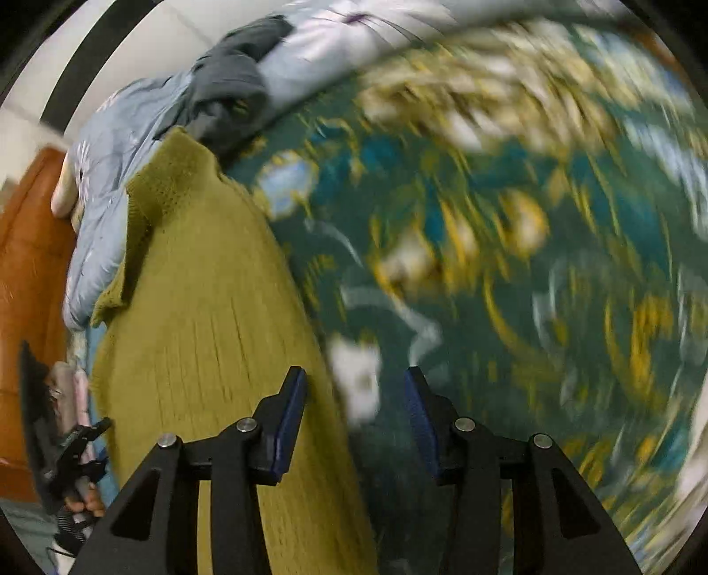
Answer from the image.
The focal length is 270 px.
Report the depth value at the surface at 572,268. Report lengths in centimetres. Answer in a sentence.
From the viewpoint of this photo, the surface at 572,268 is 11.3 cm away.
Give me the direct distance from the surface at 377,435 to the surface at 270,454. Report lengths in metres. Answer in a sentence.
Going straight from the surface at 377,435 to the surface at 270,454 covers 0.084 m.
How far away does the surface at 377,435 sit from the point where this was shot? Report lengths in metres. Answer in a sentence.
The surface at 377,435 sits 0.135 m from the camera.
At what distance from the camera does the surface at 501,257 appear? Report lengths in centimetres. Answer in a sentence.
From the viewpoint of this photo, the surface at 501,257 is 13.1 cm away.
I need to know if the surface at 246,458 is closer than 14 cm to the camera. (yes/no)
Yes.
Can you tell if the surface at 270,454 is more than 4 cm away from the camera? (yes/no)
Yes.
